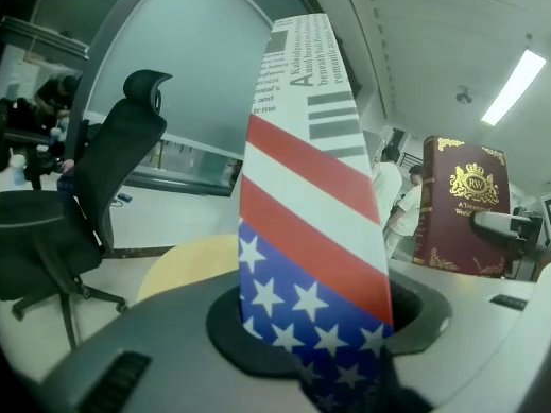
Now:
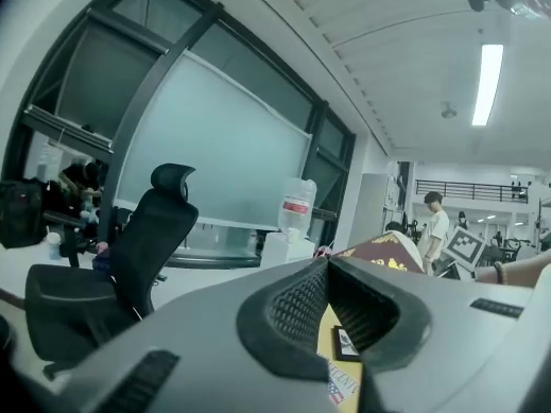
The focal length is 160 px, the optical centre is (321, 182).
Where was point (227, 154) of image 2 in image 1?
[217, 71]
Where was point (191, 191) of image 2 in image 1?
[166, 105]
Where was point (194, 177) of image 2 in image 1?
[176, 92]
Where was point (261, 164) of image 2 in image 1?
[253, 89]
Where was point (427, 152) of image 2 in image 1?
[424, 128]
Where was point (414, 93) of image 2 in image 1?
[437, 65]
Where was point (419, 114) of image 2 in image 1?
[434, 88]
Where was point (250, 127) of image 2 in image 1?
[248, 46]
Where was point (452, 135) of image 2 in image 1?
[457, 122]
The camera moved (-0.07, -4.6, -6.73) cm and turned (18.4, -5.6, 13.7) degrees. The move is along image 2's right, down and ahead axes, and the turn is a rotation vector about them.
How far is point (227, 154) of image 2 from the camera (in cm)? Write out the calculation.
In image 1: (217, 71)
Lens distortion: too large to triangulate
Estimated depth ≈ 123.4 cm
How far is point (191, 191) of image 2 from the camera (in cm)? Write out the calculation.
In image 1: (166, 105)
Lens distortion: too large to triangulate
Estimated depth ≈ 103.0 cm
